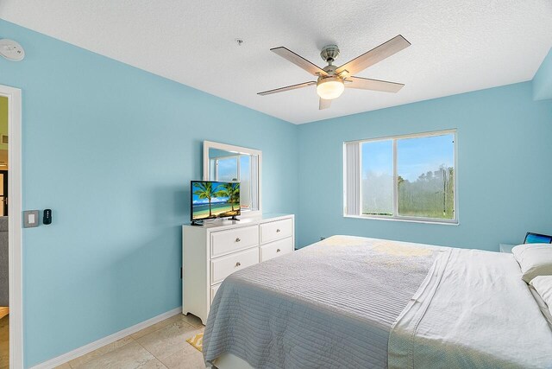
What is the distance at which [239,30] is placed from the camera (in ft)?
6.15

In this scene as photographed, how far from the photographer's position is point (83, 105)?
2109 mm

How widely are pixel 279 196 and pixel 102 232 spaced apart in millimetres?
2639

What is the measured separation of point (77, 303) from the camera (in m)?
2.05

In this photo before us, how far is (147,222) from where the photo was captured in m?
2.53

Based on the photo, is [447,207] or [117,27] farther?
[447,207]

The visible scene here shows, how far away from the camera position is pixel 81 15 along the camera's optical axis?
1713mm

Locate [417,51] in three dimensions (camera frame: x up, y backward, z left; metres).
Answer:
(1.16, -2.17, -1.24)

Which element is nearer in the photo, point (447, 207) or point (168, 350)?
point (168, 350)

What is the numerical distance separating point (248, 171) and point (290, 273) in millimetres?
2128

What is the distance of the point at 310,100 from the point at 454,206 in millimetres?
2405

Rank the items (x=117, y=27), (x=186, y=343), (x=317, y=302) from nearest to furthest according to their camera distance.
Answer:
(x=317, y=302)
(x=117, y=27)
(x=186, y=343)

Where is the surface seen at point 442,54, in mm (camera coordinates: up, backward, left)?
(1159, -2227, -1495)

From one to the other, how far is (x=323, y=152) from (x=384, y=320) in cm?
349

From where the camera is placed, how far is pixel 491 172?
304 centimetres

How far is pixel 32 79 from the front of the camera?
187 centimetres

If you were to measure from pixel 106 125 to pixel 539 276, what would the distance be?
3320 millimetres

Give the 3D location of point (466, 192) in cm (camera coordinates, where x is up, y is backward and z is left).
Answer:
(-10, -319, -244)

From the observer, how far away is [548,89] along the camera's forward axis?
245 centimetres

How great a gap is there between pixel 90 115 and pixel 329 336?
2475 millimetres

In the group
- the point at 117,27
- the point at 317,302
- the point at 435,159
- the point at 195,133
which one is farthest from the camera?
the point at 435,159

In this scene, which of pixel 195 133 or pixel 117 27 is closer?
pixel 117 27

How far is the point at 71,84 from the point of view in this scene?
2051 mm
